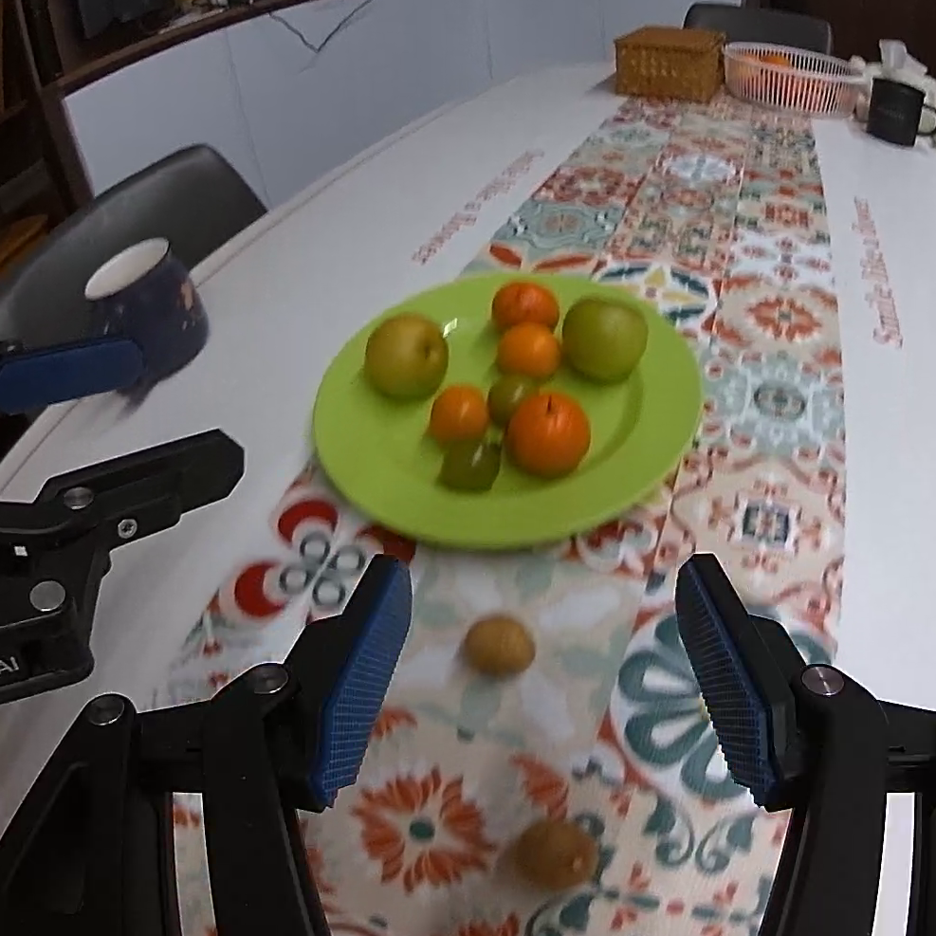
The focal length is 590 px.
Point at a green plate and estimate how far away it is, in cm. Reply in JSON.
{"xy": [374, 447], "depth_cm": 30.6}
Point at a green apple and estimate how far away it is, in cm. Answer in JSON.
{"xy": [600, 332], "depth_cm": 31.6}
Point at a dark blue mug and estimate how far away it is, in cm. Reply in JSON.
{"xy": [142, 293], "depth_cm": 33.8}
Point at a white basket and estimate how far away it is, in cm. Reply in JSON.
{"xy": [769, 75], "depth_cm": 75.4}
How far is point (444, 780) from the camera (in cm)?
19.2
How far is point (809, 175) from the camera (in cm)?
58.5
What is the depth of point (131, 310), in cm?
33.6
